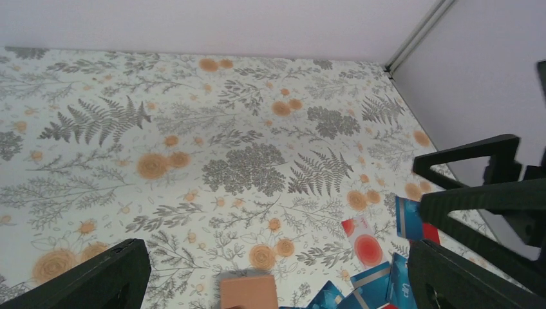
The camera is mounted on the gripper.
Estimate depth: the spotted card located at [364, 241]. (Unit: inches) Leave out the unit. 18.9
how much to nudge the hand left or right for the spotted card located at [364, 241]
(Unit: inches) Leave out the unit. Positive means right. +5.9
